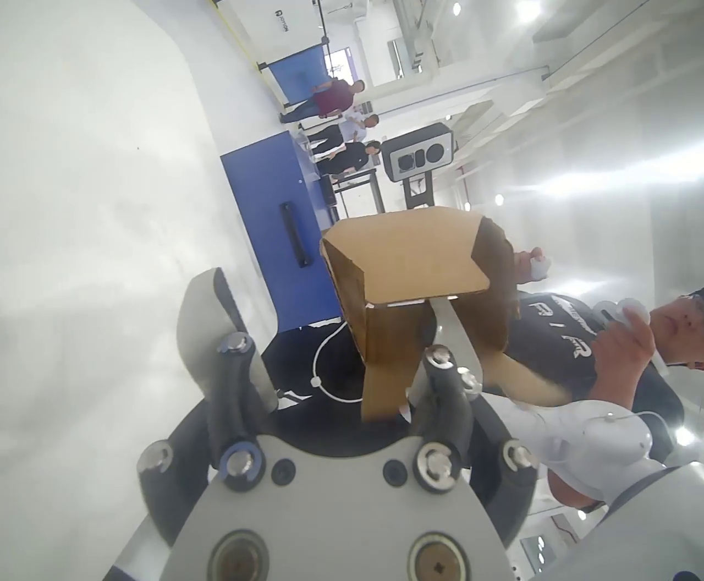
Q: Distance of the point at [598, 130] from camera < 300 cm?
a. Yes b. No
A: b.
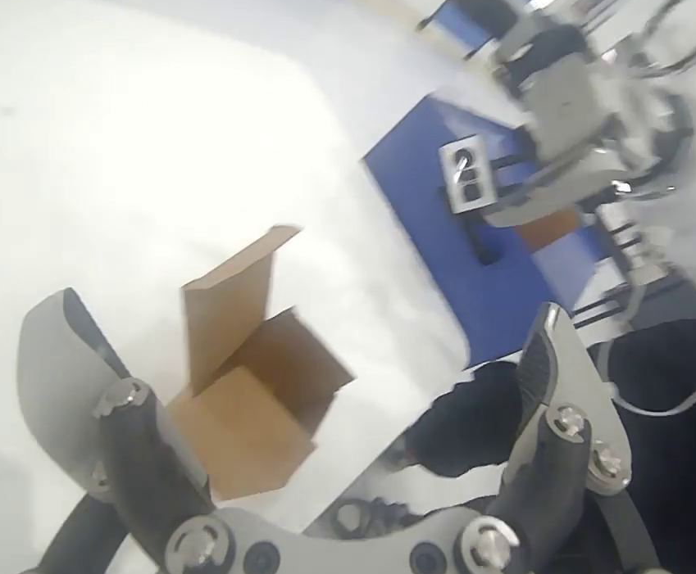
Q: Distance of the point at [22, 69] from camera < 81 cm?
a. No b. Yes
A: b.
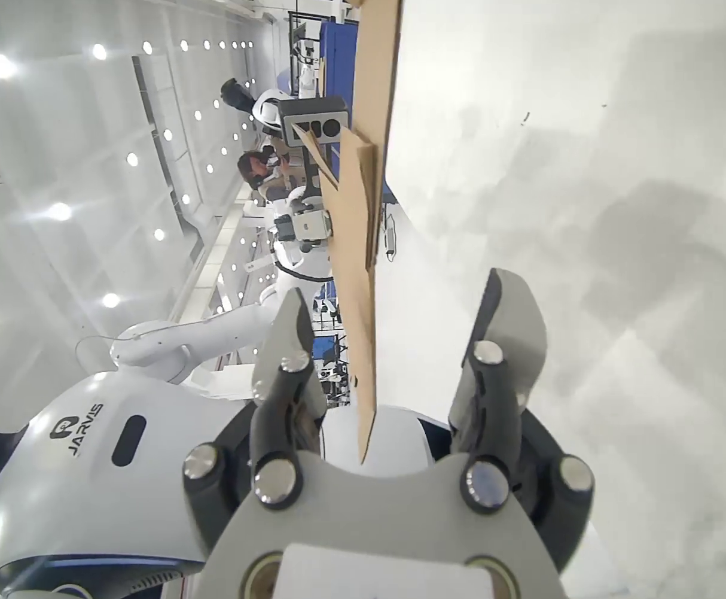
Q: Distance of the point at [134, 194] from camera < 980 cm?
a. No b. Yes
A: b.
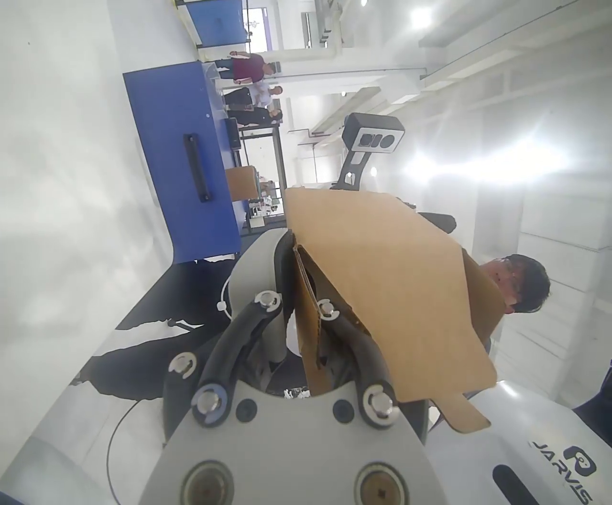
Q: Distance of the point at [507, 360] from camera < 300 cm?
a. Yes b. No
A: b.
